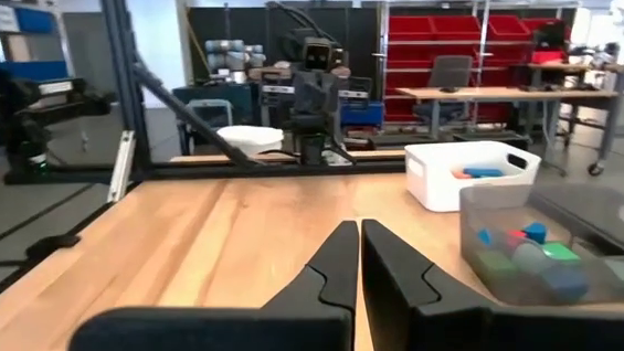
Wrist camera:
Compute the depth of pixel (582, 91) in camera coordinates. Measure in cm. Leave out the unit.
319.4

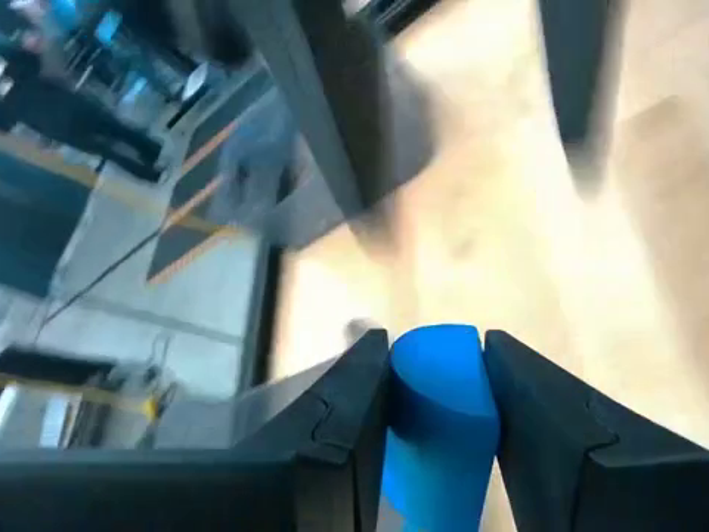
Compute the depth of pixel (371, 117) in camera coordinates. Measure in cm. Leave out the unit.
12.8

